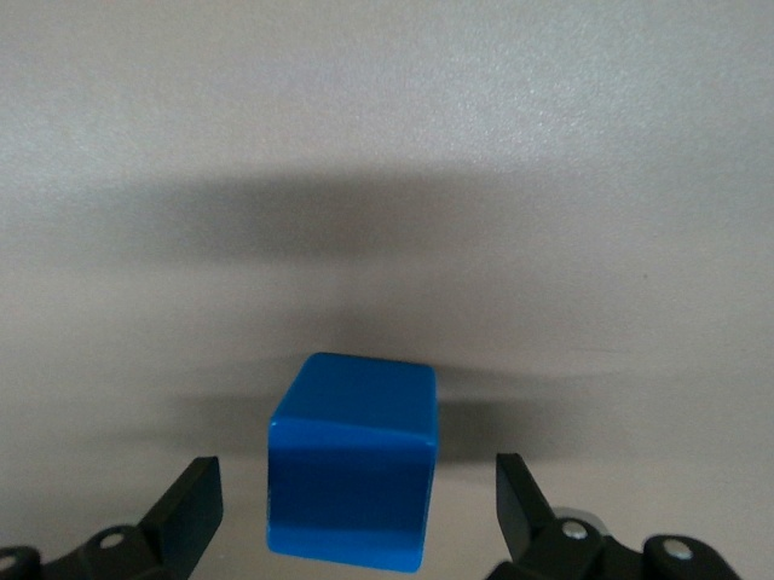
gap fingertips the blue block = 3.5 centimetres
